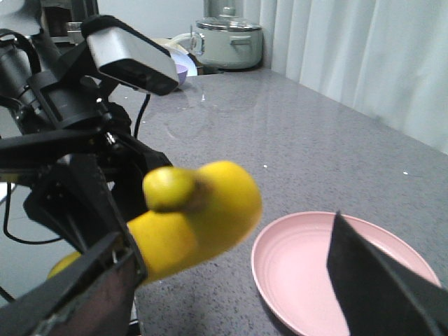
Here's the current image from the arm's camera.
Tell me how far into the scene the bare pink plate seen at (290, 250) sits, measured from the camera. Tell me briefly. Looks like 42.3 cm.
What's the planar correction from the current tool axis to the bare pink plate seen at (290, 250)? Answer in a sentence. You'd move 7.8 cm to the right and 18.1 cm down.
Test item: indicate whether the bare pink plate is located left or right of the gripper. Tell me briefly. Right!
